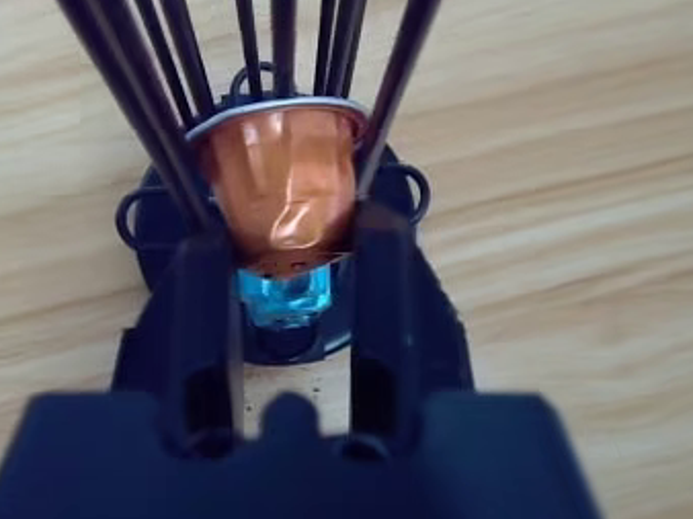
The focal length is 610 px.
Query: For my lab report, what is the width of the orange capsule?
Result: 0.026 m
